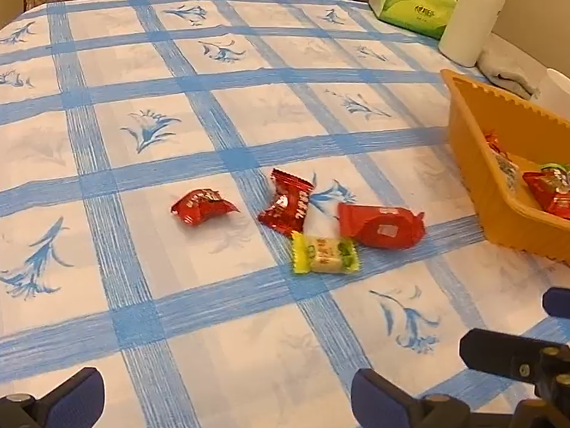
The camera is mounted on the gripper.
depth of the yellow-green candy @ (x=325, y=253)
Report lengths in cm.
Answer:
About 29.7 cm
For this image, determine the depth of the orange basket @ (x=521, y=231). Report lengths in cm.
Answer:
About 32.1 cm
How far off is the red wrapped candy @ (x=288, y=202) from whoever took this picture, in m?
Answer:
About 0.315 m
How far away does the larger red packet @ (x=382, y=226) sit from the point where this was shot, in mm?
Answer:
About 308 mm
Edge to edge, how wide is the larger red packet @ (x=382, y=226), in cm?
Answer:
About 3.1 cm
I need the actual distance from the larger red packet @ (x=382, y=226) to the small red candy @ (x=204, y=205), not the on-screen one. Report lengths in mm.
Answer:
About 128 mm
